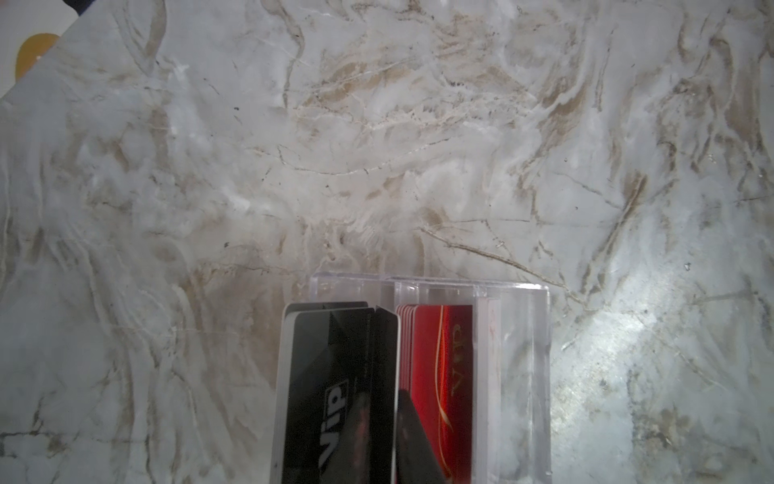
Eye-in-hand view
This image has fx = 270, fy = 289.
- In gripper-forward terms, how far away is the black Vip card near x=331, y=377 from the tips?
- 1.0 cm.
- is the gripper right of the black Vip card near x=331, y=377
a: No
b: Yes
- b
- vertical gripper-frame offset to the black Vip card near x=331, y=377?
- 0.5 cm up.
